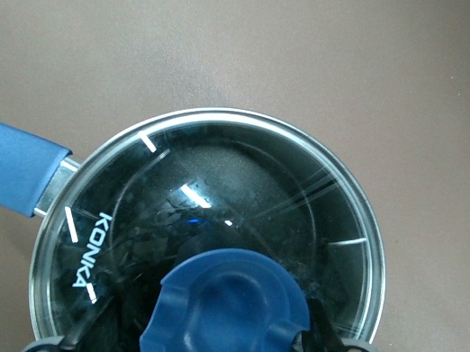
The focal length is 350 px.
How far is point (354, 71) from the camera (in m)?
0.258
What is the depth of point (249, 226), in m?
0.203
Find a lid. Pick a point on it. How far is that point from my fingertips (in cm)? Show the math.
Where the fingertips would meet: at (210, 307), depth ≈ 16.4 cm
Lid: at (190, 183), depth ≈ 18.9 cm
Forward = object depth - fingertip depth = 18.9 - 16.4 = 2.5 cm
Right of the fingertips ≈ -1.2 cm
Down from the fingertips ≈ -5.8 cm
Straight-line distance = √(forward² + right² + down²) = √(2.5² + (-1.2)² + (-5.8)²) = 6.4 cm
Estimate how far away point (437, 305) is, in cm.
27.4
